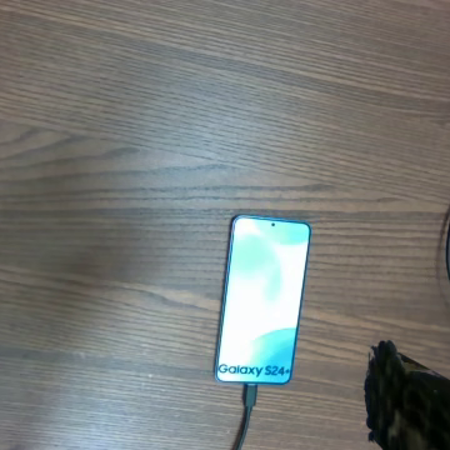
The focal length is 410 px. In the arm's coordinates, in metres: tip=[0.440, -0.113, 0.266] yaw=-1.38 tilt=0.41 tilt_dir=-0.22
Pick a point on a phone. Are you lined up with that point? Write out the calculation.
Phone: at (270, 241)
Where the gripper would land: (128, 238)
Gap right in the picture ≈ 0.129 m
Gap up in the picture ≈ -0.003 m
Picture right, in the arm's axes = (cos(yaw), sin(yaw)) = (cos(-1.38), sin(-1.38)) = (0.190, -0.982)
Picture up, in the arm's axes = (-sin(yaw), cos(yaw)) = (0.982, 0.190)
Move = gap right × picture right + gap up × picture up = 0.129 × (0.190, -0.982) + (-0.003) × (0.982, 0.190) = (0.022, -0.127) m
New position = tip + move = (0.440, -0.113) + (0.022, -0.127) = (0.462, -0.240) m
Distance to move = √(0.022² + (-0.127)²) = 0.129 m
Lined up (within 0.02 m)? 0.129 ≥ 0.02, so no
